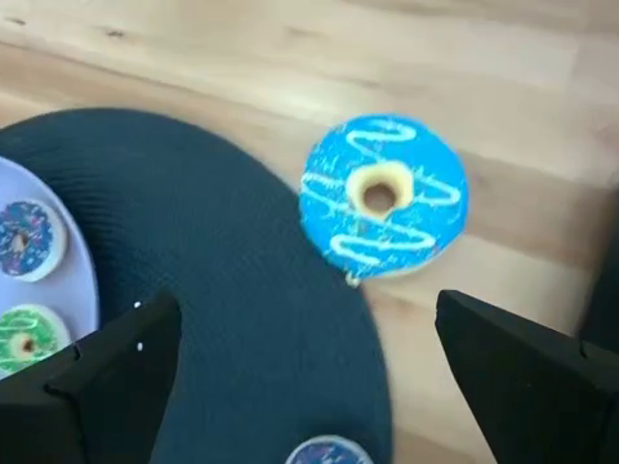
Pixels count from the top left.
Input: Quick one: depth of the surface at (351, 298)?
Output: 23.0 centimetres
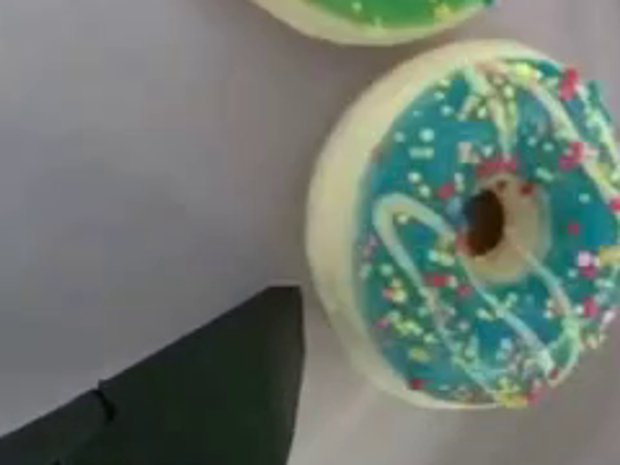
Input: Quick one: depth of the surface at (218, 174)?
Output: 11.0 centimetres
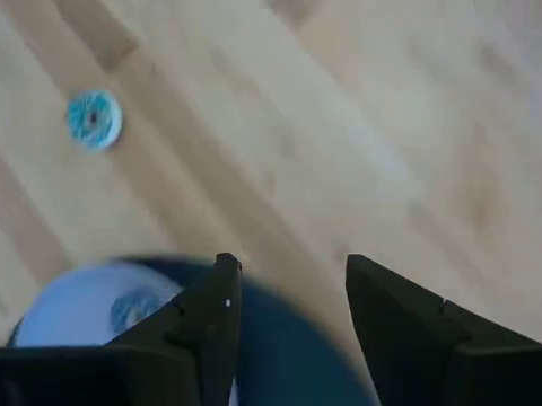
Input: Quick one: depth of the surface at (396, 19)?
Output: 24.8 centimetres
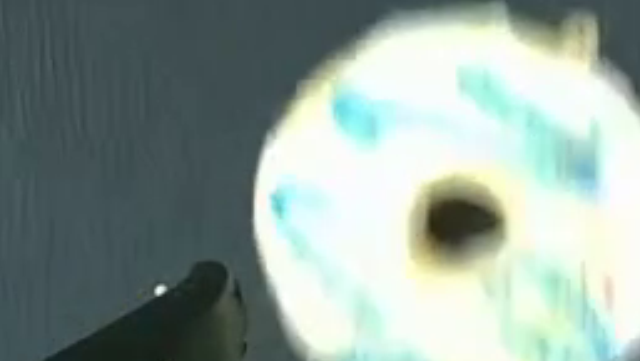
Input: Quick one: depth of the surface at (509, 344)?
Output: 14.6 centimetres
